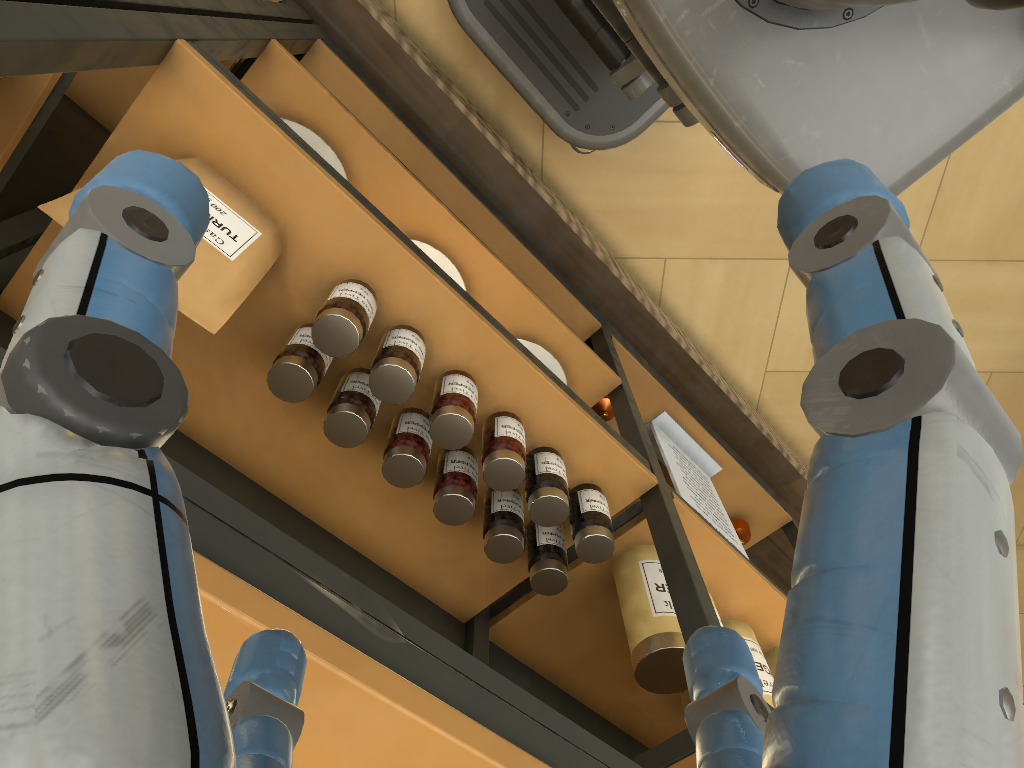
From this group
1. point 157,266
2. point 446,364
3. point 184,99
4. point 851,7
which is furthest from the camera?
point 446,364

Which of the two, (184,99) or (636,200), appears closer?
(184,99)

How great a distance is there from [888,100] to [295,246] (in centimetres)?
54.7

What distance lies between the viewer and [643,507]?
83.3 centimetres

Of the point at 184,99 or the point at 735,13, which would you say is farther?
the point at 184,99

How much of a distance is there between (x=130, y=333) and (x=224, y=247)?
0.566 m

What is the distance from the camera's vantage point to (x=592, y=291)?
4.529ft

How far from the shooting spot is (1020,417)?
1.736m

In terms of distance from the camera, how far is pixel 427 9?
1.251 metres

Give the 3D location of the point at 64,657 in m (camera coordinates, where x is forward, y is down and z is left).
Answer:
(0.042, 0.018, 0.030)

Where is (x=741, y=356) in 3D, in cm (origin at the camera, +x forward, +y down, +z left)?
(163.0, -7.1, -58.9)

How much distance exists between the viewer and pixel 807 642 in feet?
0.160

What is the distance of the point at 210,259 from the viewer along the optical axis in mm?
556

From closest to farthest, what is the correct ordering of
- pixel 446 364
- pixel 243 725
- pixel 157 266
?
pixel 157 266 < pixel 243 725 < pixel 446 364

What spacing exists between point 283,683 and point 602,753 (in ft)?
0.987

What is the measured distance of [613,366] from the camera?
3.775 ft

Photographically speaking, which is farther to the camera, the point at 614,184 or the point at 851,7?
the point at 614,184

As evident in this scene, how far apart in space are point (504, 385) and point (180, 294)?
0.365 meters

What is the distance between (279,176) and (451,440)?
32.3 cm

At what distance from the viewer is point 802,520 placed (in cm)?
5.9

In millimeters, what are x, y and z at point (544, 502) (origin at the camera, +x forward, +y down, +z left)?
(727, 135, -37)

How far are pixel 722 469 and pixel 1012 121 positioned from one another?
0.973 meters

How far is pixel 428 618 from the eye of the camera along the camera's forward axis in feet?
2.966
